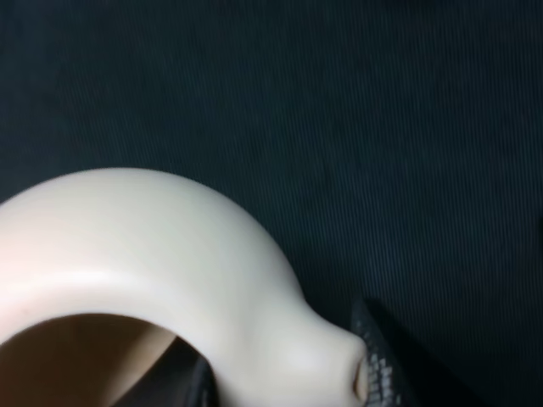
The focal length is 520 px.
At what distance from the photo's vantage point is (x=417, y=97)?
0.263 m

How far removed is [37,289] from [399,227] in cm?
21.6

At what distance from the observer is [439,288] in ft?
0.921

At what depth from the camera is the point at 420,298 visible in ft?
0.926

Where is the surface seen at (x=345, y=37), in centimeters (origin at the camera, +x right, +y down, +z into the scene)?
(3.6, -8.3, 25.9)

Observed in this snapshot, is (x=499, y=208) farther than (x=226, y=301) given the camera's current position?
Yes

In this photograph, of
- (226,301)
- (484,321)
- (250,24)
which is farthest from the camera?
(484,321)

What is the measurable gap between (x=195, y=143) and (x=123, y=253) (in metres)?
0.186

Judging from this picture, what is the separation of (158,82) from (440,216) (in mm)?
163

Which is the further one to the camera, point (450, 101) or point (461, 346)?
point (461, 346)

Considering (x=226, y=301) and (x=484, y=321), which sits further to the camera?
(x=484, y=321)

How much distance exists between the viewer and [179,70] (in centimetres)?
26.6

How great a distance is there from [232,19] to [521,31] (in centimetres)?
14.2

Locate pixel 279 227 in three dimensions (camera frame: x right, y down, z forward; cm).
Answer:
(0.3, 1.3, 27.9)

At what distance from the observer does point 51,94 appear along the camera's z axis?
10.69 inches

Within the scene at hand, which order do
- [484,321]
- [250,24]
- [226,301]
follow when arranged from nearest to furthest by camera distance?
1. [226,301]
2. [250,24]
3. [484,321]

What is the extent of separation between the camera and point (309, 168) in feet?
0.893

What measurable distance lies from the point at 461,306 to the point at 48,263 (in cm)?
24.2

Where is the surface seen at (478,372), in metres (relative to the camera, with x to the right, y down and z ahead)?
(0.113, 0.093, 0.288)

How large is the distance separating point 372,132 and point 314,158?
3.2 centimetres

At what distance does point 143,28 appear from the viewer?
263mm

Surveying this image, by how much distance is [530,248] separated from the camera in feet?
0.899

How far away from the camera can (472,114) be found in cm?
26.3
